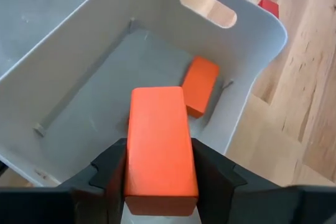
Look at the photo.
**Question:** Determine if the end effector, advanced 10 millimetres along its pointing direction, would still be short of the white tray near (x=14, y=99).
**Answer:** Yes.

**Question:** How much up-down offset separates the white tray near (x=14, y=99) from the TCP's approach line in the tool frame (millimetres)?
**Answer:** Up by 22 millimetres.

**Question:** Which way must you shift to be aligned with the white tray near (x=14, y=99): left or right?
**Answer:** Left.

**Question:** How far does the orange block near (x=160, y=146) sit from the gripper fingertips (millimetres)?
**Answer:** Approx. 17 millimetres.

